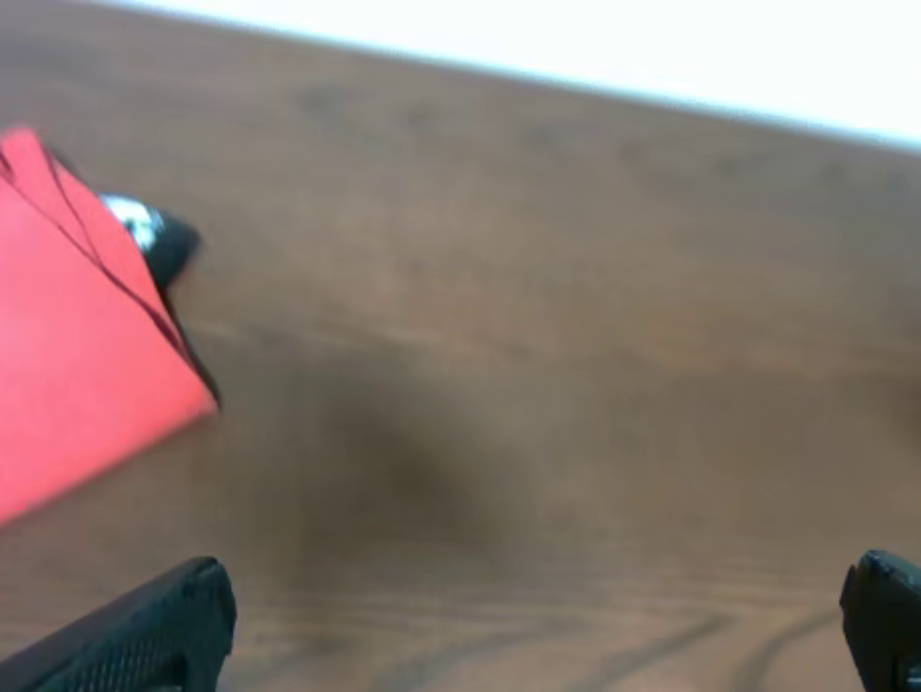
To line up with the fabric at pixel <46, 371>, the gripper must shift left.
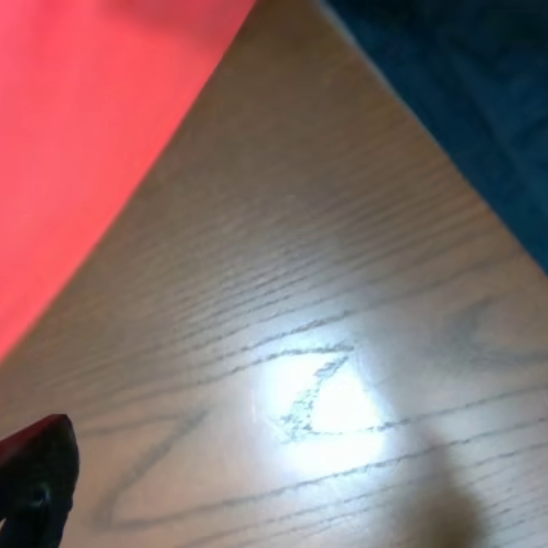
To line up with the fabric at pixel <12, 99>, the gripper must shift left.
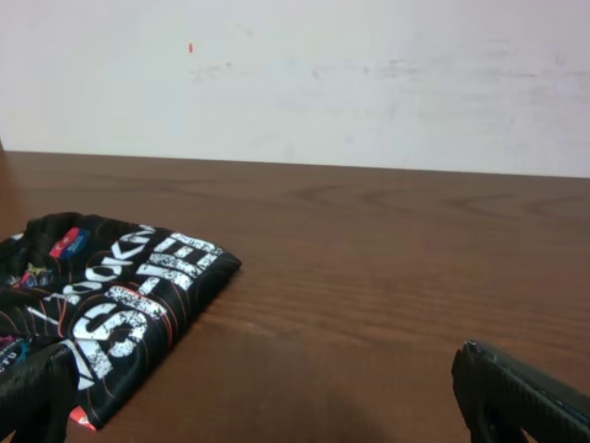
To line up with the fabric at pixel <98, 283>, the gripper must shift left.
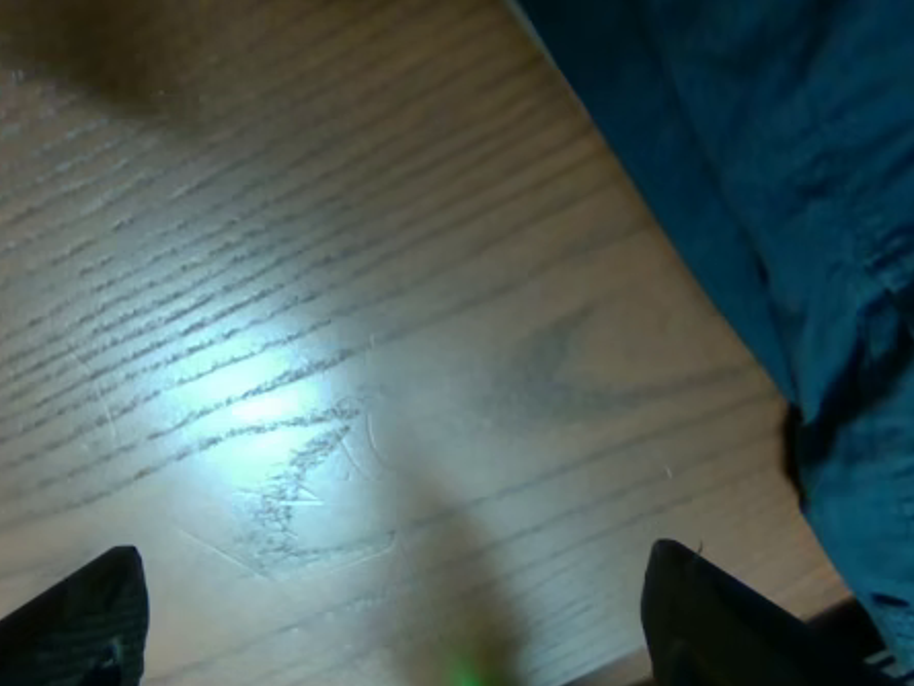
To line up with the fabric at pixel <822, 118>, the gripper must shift right.
